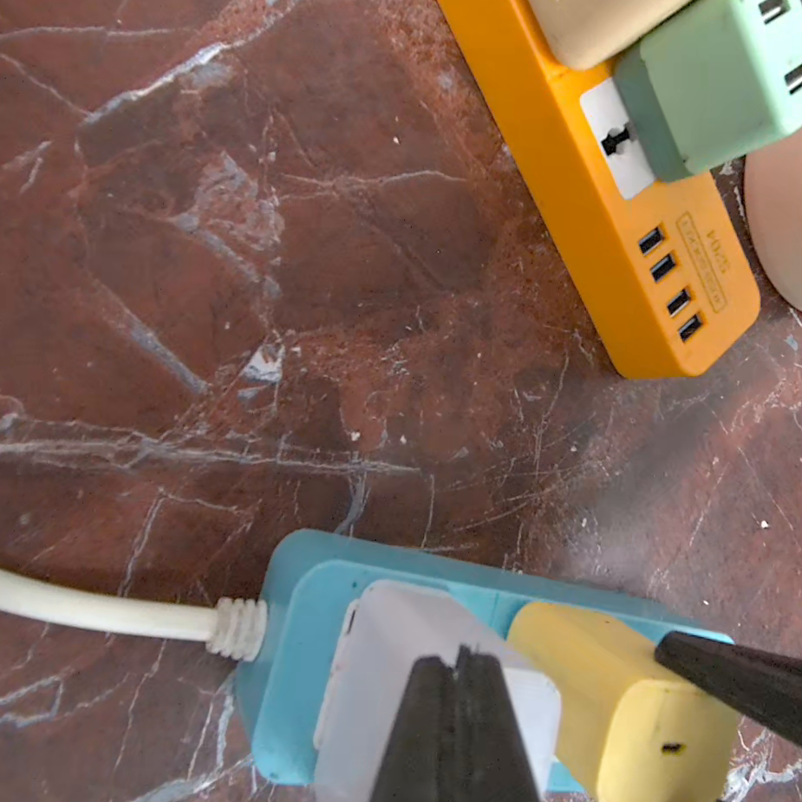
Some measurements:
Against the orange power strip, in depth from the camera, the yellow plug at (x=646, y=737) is closer.
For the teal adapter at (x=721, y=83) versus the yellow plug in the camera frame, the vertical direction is up.
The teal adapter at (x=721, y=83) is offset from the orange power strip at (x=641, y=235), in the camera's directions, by 1.2 centimeters right, 3.2 centimeters up and 3.1 centimeters back.
